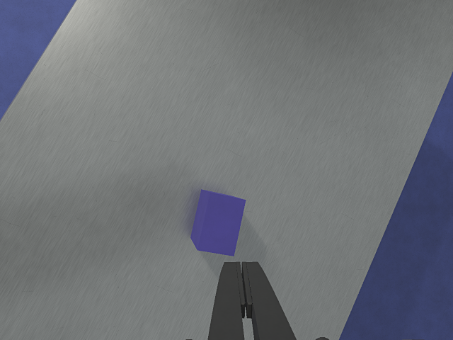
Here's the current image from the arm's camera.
Operator: Lateral offset, tool tip to the spot at pixel (54, 113) in centimeters? Return JSON. Positive means left.
Robot: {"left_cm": 19.2}
Operator: For the tool to point directly at the spot at pixel (54, 113), does it move up or down in the camera picture? Return JSON.
Robot: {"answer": "up"}
Operator: What movement along the gripper's own three axes takes its tips to the spot at pixel (127, 309) in centimeters? Return JSON. Count left and down and forward as positive.
Robot: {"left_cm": 11.7, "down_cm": 18.5, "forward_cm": 17.9}
Operator: Where does the spot at pixel (183, 20) lie vertically with respect to the gripper's line of approach, according to the wrist camera in centimeters? Return JSON. Positive means down.
Robot: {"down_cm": -14.5}
Operator: Which way should I jog the tool to line it up with the block @ (217, 222), left or right? Return JSON.
Robot: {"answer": "left"}
